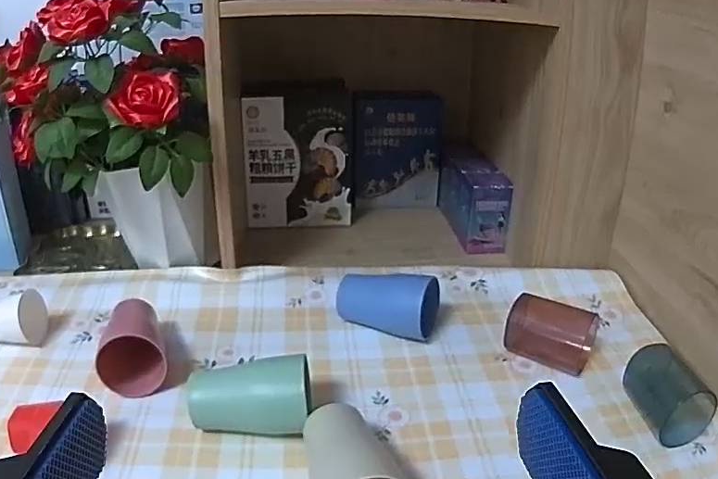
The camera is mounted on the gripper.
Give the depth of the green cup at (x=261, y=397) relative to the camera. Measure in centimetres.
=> Approximately 47.1 centimetres.
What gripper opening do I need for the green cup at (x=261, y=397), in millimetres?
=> 64 millimetres wide.
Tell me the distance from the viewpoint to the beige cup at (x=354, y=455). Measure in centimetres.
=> 39.3 centimetres from the camera.
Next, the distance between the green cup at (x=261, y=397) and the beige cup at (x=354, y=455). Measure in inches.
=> It comes to 4.3 inches.
